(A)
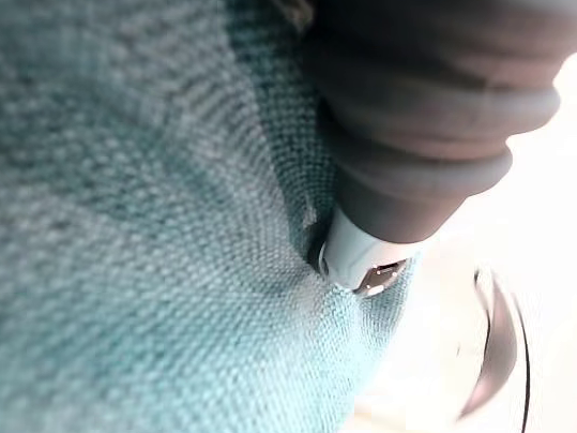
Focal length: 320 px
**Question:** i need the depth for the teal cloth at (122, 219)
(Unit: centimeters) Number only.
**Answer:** 6.2

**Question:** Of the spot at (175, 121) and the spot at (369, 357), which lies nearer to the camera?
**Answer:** spot at (175, 121)

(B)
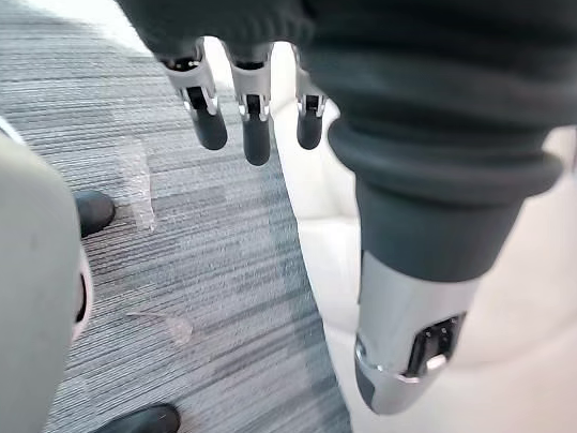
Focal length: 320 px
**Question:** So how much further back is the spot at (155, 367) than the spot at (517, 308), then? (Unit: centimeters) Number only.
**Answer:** 23.0

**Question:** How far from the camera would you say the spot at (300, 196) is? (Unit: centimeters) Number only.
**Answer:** 56.5

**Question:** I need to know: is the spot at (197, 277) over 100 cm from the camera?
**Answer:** no

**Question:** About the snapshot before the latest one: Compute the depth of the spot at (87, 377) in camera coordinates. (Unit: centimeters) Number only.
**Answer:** 6.0

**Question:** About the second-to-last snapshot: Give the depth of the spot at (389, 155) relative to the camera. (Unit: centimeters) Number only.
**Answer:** 6.6

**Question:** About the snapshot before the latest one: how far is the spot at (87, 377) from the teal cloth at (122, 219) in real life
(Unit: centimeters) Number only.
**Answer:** 2.8

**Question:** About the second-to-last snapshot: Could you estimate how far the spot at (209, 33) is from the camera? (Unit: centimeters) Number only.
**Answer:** 6.0

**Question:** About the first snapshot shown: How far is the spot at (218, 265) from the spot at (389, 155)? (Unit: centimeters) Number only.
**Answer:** 4.4

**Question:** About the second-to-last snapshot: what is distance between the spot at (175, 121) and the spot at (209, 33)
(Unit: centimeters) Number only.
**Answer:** 1.7

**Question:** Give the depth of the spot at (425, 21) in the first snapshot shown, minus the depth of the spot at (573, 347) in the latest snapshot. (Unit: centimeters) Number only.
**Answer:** -29.3

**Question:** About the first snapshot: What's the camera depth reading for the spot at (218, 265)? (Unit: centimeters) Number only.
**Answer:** 7.4

